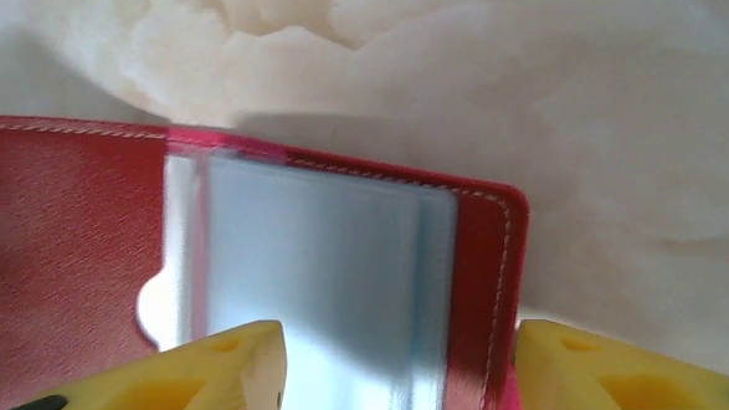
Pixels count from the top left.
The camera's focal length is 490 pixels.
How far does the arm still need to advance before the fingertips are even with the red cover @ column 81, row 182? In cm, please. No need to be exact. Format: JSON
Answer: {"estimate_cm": 5}
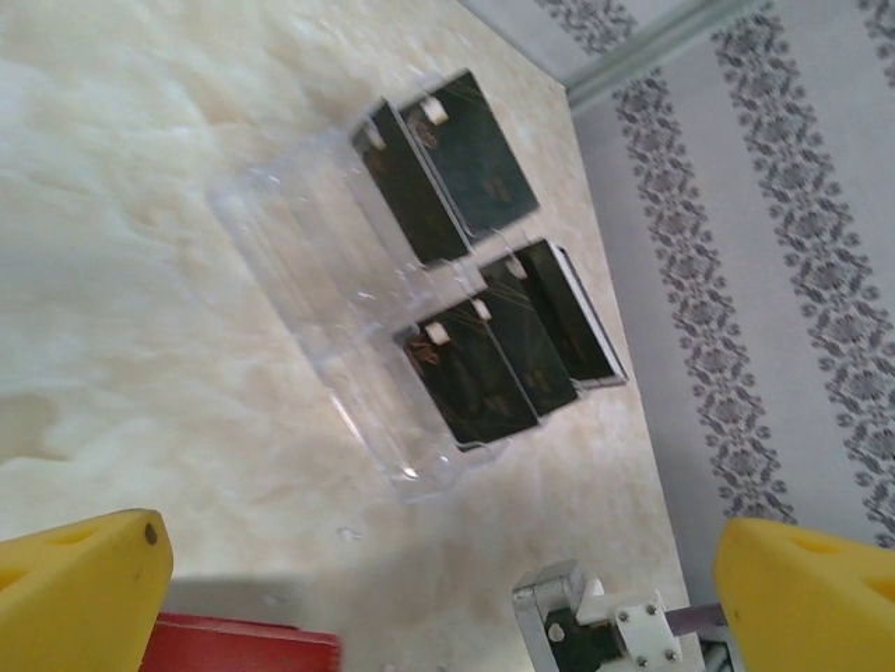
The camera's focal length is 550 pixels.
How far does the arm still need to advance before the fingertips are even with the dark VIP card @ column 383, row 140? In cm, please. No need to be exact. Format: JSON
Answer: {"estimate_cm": 26}
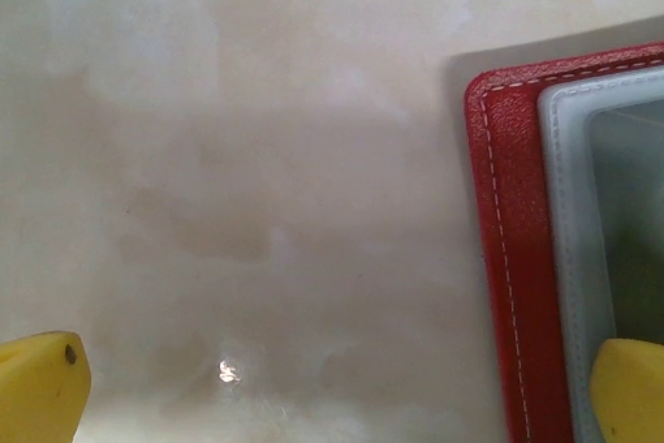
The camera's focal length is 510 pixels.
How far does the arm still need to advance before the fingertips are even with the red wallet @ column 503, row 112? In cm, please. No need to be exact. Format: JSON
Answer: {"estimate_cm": 2}
